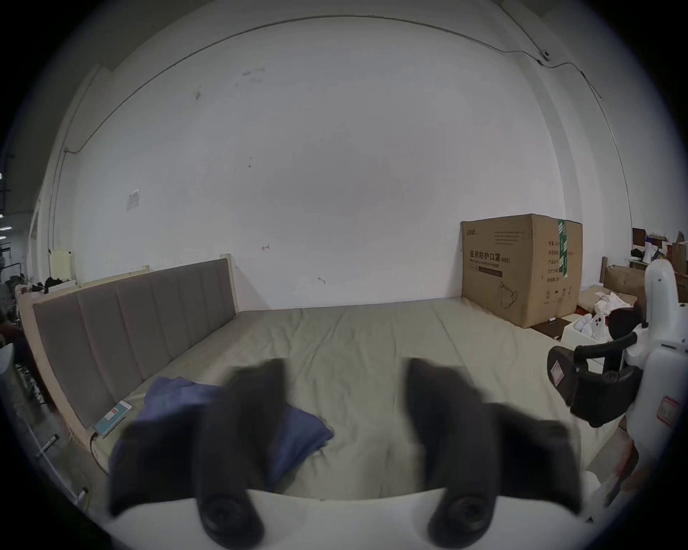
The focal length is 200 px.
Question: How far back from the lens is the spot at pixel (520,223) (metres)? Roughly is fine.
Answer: That's 0.66 metres.

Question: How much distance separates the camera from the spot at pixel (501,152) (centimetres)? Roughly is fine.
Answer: The spot at pixel (501,152) sits about 106 centimetres away.

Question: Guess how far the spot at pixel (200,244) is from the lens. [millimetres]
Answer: The spot at pixel (200,244) sits about 1180 millimetres away.

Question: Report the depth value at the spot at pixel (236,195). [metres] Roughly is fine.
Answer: 1.14 metres or so.

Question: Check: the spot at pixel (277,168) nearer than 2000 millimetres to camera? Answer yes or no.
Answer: yes

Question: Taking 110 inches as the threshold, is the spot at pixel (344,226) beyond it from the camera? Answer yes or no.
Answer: no

